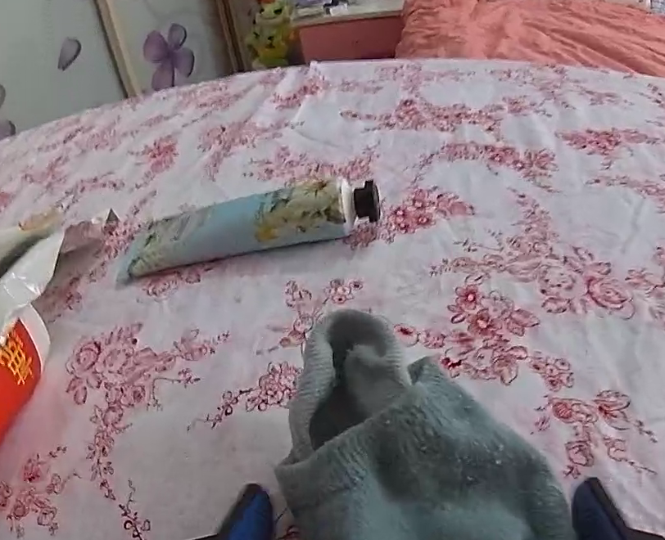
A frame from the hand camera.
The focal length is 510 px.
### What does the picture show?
A gripper's view of a grey-green sock-like cloth, a floral tube with a black cap and some packaging on a white cloth with red flowers.

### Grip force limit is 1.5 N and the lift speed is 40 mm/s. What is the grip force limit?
The grip force limit is 1.5 N.

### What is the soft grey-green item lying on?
A floral-patterned cloth.

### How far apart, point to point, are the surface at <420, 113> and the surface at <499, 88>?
About 65 mm.

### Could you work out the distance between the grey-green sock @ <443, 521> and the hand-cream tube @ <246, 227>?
138 mm

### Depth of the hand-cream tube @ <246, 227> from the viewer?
I'd say 200 mm.

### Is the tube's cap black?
Yes, the cap is black.

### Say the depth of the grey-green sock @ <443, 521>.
It's about 94 mm away.

